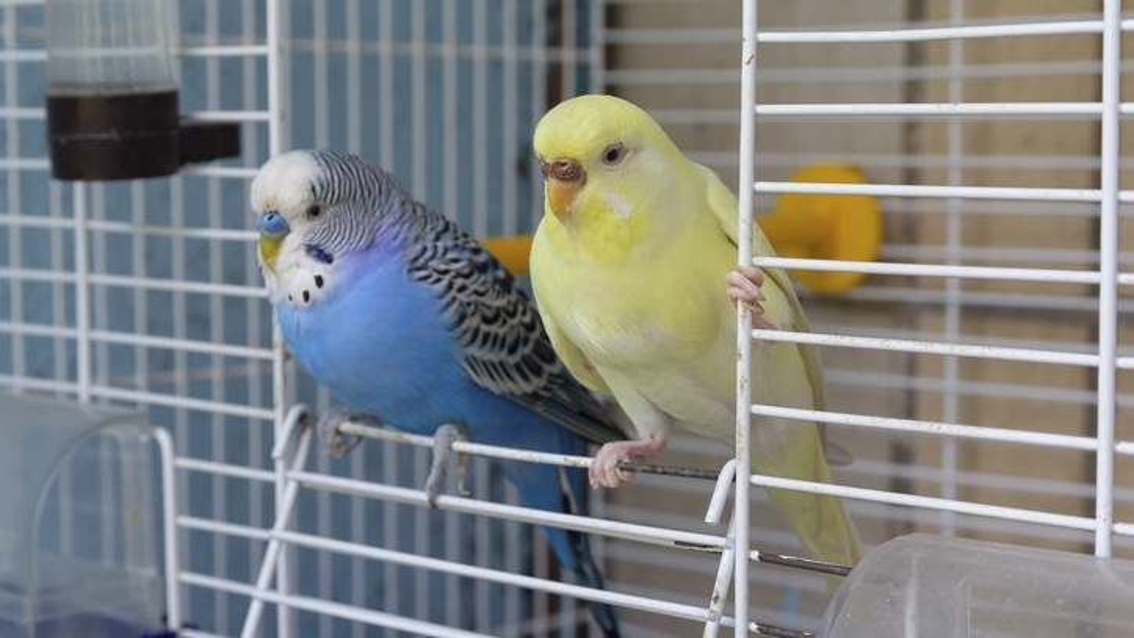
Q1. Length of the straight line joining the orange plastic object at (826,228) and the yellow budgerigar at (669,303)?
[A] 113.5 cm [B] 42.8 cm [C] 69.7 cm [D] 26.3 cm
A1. [D] 26.3 cm

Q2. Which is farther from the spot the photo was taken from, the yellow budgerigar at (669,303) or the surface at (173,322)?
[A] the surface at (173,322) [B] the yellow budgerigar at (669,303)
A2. [A] the surface at (173,322)

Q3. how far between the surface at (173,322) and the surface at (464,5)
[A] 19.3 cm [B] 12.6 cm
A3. [A] 19.3 cm

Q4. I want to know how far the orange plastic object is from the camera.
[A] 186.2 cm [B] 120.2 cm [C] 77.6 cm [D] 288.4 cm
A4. [C] 77.6 cm

